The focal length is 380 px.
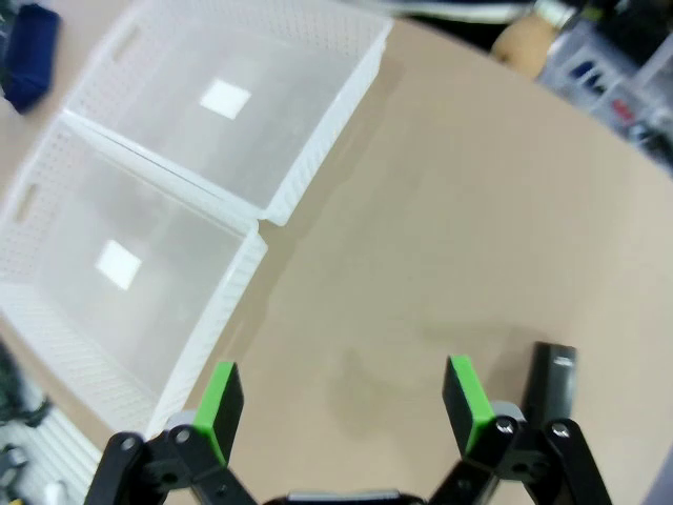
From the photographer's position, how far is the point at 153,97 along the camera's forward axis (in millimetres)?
383

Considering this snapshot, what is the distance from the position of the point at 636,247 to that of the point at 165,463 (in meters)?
0.427

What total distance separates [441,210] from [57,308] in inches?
16.95

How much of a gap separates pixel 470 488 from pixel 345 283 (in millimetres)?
262

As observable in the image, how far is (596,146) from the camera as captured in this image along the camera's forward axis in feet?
1.082

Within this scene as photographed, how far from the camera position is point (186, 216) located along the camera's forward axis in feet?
1.164

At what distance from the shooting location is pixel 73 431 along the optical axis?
0.472 metres

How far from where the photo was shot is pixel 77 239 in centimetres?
36.5

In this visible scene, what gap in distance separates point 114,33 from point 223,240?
277 millimetres

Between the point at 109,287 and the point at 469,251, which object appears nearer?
the point at 469,251

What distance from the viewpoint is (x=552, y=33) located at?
1.207ft

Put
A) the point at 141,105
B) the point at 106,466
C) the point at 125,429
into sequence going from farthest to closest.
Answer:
1. the point at 141,105
2. the point at 125,429
3. the point at 106,466

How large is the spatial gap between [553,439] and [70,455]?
69.0cm

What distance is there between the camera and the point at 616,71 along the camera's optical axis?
1.217m

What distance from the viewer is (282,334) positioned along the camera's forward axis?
13.04 inches

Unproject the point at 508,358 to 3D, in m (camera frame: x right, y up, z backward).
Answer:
(0.152, -0.087, -0.309)

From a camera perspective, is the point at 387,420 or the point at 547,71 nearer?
the point at 387,420

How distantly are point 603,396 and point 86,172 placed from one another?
2.005ft

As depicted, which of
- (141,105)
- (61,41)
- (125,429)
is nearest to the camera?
(125,429)

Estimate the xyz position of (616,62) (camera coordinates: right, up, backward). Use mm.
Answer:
(1270, 897, -1224)

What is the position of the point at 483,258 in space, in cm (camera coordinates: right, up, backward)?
(13.1, 0.2, -32.5)

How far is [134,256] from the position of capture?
0.355m
